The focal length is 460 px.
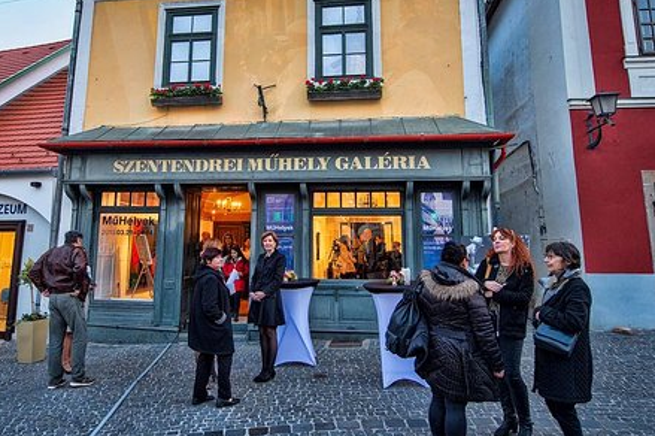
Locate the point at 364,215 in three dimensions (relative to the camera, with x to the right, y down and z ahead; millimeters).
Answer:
(667, -63, 8643)

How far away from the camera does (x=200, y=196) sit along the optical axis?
9.41 metres

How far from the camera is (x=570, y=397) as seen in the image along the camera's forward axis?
3.62 meters

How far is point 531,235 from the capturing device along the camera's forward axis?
35.8ft

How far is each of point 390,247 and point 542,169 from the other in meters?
4.26

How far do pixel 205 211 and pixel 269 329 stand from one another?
4.84m

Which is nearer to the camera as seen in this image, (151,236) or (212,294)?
(212,294)

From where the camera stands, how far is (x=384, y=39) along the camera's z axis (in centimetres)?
897

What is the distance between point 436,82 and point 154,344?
7.15 m

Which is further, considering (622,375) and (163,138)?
(163,138)

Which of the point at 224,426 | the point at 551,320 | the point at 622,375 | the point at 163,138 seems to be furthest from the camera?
the point at 163,138

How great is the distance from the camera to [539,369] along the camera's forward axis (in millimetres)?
3818

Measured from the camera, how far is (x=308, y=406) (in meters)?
5.31

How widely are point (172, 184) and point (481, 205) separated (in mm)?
5638

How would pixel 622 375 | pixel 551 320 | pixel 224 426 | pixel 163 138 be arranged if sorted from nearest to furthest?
pixel 551 320, pixel 224 426, pixel 622 375, pixel 163 138

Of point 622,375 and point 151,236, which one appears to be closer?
point 622,375

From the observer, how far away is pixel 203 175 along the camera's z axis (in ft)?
27.8

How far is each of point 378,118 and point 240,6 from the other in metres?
3.77

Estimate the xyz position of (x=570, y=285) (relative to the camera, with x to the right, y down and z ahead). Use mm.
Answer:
(1831, 500, 3704)

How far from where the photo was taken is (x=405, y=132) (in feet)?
26.5

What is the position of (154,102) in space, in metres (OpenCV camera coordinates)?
(-3.56, -2.38, 9.09)

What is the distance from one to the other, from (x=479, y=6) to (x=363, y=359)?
22.6 ft

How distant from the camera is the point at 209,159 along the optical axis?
848cm
